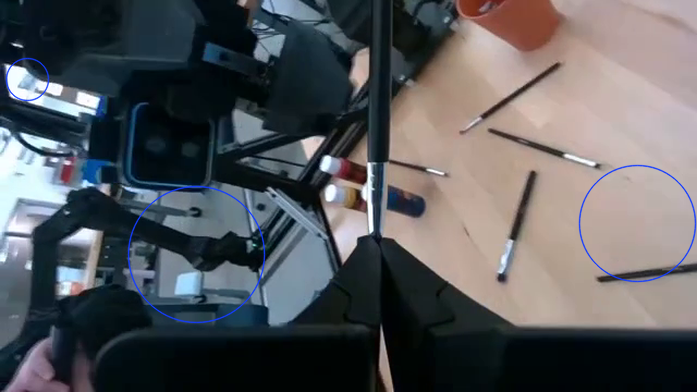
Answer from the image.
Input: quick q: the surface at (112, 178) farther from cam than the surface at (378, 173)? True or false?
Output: True.
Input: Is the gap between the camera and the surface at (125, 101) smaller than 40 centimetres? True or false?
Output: True.
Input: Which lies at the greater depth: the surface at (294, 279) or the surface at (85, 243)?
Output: The surface at (85, 243).
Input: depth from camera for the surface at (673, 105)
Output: 31.6 centimetres.
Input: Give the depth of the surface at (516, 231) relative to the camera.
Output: 40.1 centimetres.
